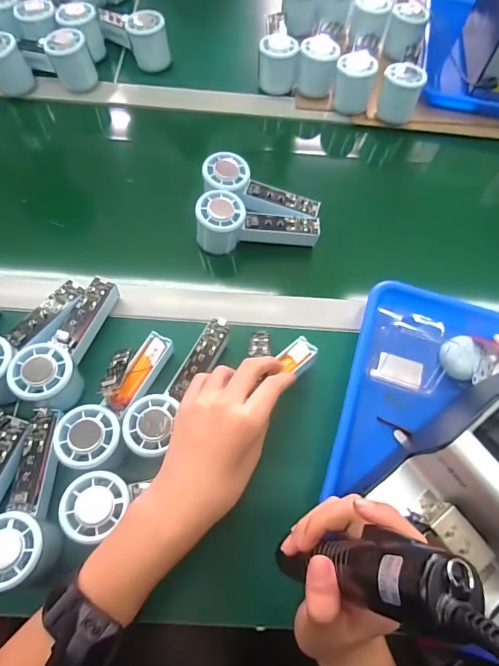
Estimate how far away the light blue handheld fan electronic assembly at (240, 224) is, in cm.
49.6
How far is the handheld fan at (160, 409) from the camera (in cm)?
41.0
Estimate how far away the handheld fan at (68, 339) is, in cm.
42.5
